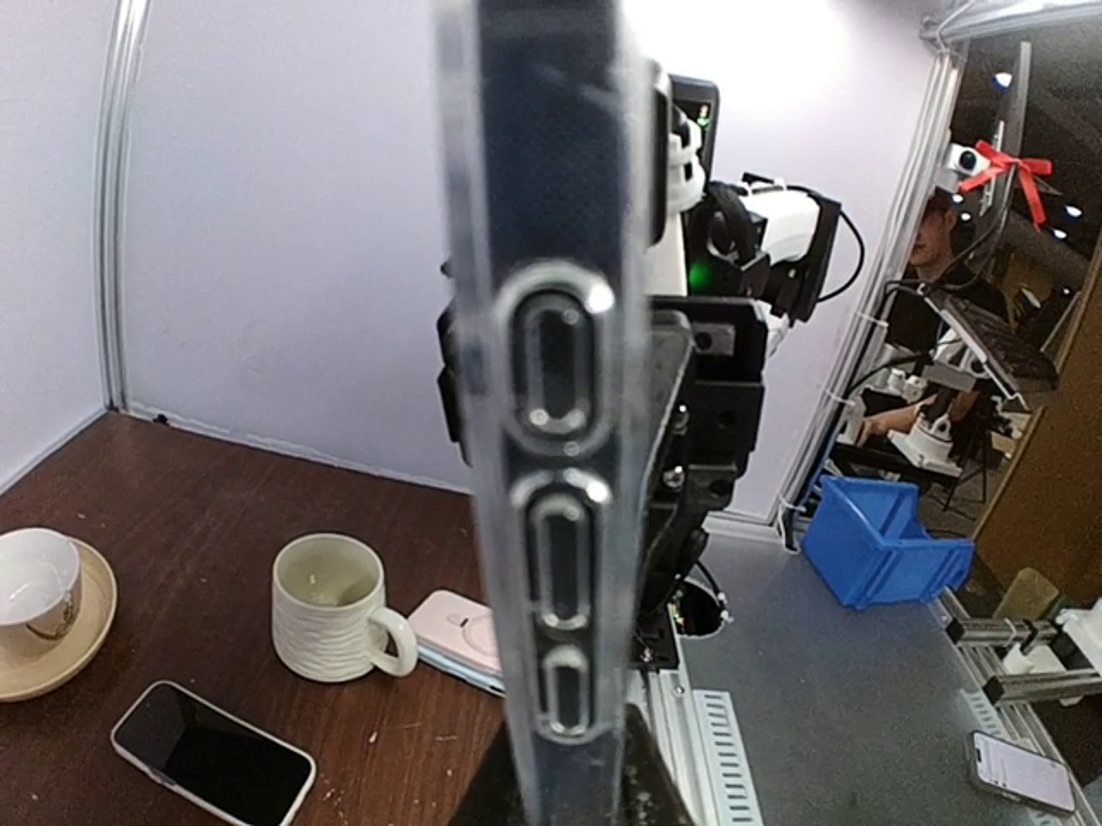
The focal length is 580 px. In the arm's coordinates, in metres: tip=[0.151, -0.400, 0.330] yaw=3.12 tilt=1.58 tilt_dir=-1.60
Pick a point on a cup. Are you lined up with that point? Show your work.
Cup: pixel (334, 620)
Where the gripper would land if lowered straight down: below the image
Error right in the image ≈ -0.132 m
Error up in the image ≈ 0.236 m
Image right, in the arm's axes = (cos(yaw), sin(yaw)) = (cos(3.12), sin(3.12)) = (-1.000, 0.022)
Image up, in the arm's axes = (-sin(yaw), cos(yaw)) = (-0.022, -1.000)
Move = error right × image right + error up × image up = -0.132 × (-1.000, 0.022) + 0.236 × (-0.022, -1.000) = (0.127, -0.239) m
Goal = tip + move = (0.151, -0.400) + (0.127, -0.239) = (0.278, -0.639) m
Distance to move = √(0.127² + (-0.239)²) = 0.271 m
Lined up (within 0.02 m)? 0.271 ≥ 0.02, so no
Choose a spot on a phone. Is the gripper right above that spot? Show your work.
Phone: pixel (238, 773)
Where the gripper would land if lowered straight down: below the image
Error right in the image ≈ -0.176 m
Error up in the image ≈ 0.122 m
Image right, in the arm's axes = (cos(yaw), sin(yaw)) = (cos(3.12), sin(3.12)) = (-1.000, 0.022)
Image up, in the arm's axes = (-sin(yaw), cos(yaw)) = (-0.022, -1.000)
Move = error right × image right + error up × image up = -0.176 × (-1.000, 0.022) + 0.122 × (-0.022, -1.000) = (0.173, -0.126) m
Goal = tip + move = (0.151, -0.400) + (0.173, -0.126) = (0.324, -0.526) m
Distance to move = √(0.173² + (-0.126)²) = 0.214 m
Lined up (within 0.02 m)? 0.214 ≥ 0.02, so no
